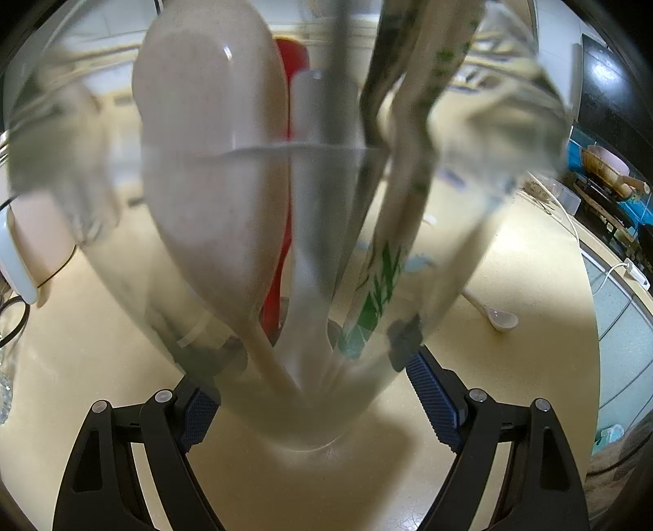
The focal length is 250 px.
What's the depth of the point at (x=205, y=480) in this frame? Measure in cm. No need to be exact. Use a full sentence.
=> Seen from the camera, the point at (x=205, y=480) lies at a depth of 10 centimeters.
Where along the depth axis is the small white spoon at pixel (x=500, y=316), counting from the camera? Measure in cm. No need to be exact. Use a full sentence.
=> The distance from the camera to the small white spoon at pixel (x=500, y=316) is 18 centimeters.
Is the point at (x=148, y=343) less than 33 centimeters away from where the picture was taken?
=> yes
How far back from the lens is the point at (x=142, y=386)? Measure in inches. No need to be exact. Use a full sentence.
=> In camera coordinates, the point at (x=142, y=386) has a depth of 5 inches.
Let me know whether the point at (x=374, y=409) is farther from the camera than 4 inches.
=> yes
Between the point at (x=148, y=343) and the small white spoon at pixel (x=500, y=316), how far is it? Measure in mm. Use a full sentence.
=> Between the small white spoon at pixel (x=500, y=316) and the point at (x=148, y=343), the distance is 294 millimeters.
